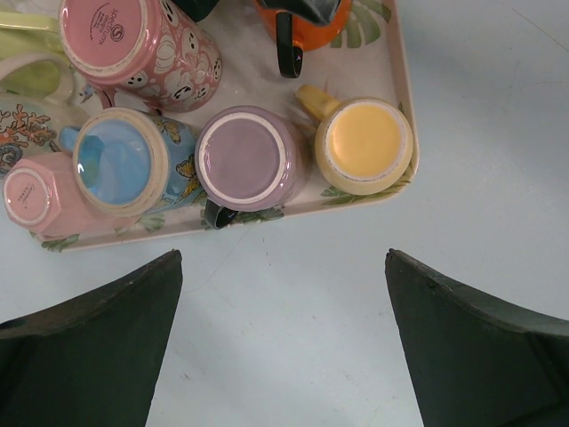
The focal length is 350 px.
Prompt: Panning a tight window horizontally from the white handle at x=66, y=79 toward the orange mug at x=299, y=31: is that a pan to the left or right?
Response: right

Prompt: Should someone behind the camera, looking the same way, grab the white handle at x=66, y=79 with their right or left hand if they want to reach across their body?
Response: right

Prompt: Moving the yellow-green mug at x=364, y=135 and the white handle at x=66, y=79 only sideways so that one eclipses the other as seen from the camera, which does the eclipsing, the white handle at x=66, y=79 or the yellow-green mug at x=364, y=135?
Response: the yellow-green mug

